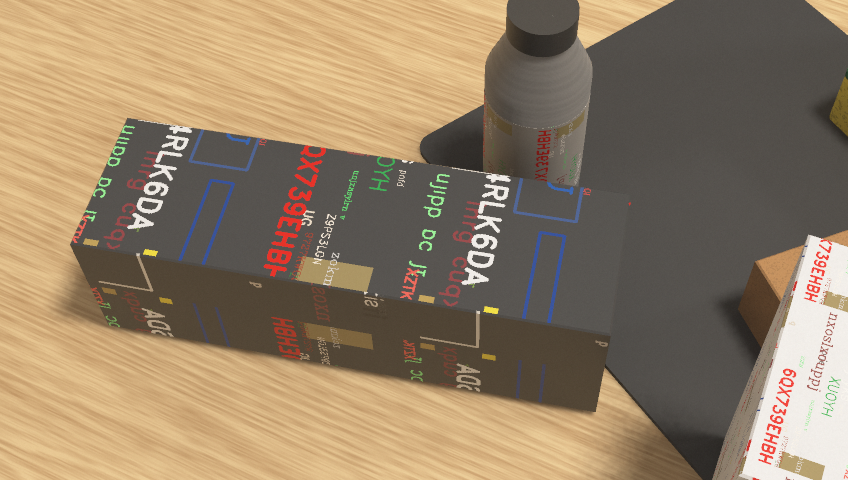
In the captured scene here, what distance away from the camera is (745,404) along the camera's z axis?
438 mm

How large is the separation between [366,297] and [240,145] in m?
0.096

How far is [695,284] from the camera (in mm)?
563

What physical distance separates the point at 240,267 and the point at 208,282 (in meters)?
0.020

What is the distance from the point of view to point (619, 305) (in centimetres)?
55.8

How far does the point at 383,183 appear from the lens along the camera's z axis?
51.6 centimetres

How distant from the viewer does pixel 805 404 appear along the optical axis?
1.176 feet

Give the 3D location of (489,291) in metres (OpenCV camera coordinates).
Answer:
(0.026, 0.021, 0.484)

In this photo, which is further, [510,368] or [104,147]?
[104,147]

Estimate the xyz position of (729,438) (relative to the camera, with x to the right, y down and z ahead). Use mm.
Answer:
(119, 78, 475)

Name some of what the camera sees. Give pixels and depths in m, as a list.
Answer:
- bottle [537,94]: 0.512 m

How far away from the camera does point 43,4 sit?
68.2 cm

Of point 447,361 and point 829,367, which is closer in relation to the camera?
point 829,367

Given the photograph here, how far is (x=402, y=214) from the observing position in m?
0.507

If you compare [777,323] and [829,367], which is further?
[777,323]

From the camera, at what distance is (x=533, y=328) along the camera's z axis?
0.480 metres

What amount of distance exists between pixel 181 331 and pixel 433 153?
6.12 inches

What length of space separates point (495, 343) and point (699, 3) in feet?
0.883
